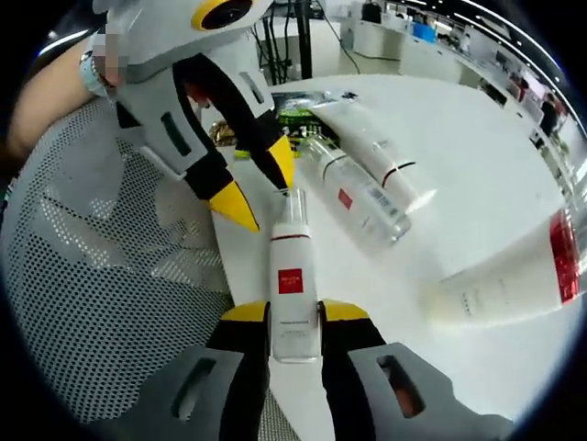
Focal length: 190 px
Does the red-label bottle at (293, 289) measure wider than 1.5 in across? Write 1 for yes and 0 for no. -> 0
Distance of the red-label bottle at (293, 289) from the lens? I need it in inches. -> 4.4
